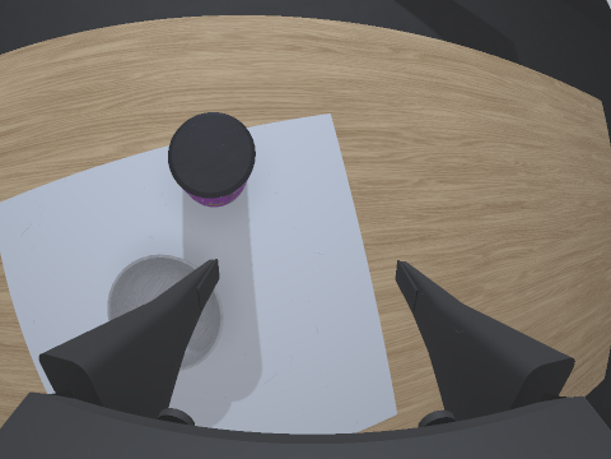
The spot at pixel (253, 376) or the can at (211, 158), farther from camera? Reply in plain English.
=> The spot at pixel (253, 376) is more distant.
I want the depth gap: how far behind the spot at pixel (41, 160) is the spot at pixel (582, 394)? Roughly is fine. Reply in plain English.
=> About 277 mm further away.
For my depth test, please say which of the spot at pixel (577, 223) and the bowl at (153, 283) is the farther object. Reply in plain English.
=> The spot at pixel (577, 223), it's more distant.
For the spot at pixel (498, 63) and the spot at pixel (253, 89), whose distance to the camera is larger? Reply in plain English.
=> I think the spot at pixel (498, 63).
